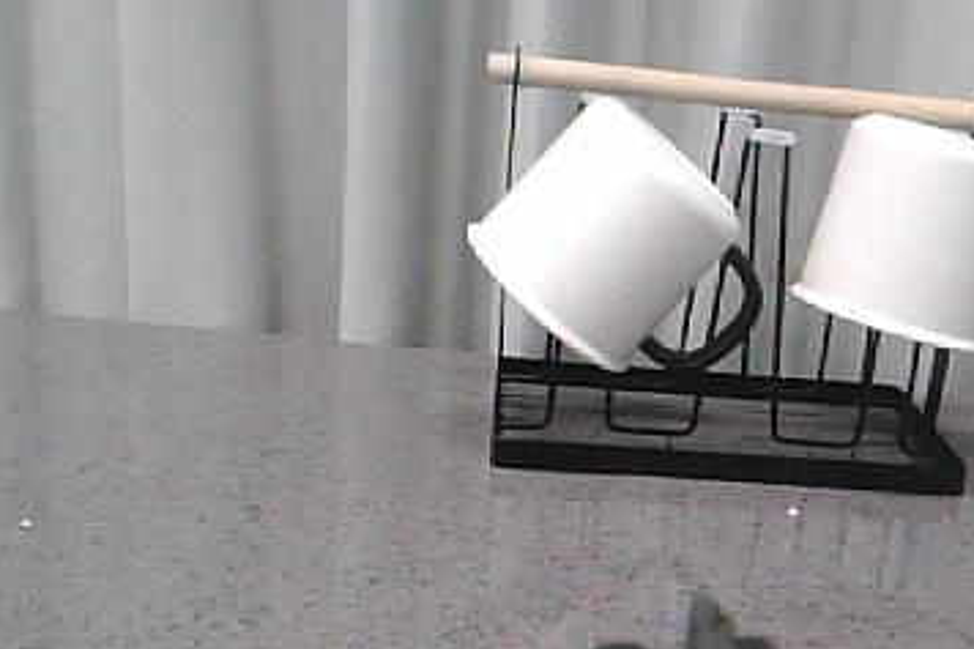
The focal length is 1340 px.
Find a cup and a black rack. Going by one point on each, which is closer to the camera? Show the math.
Cup: at (928, 206), depth ≈ 56.4 cm
Black rack: at (751, 423), depth ≈ 71.0 cm
Depths: 56.4 < 71.0
Closer to the camera: cup
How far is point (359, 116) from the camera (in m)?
0.728
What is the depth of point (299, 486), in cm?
57.5
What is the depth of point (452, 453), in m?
0.628
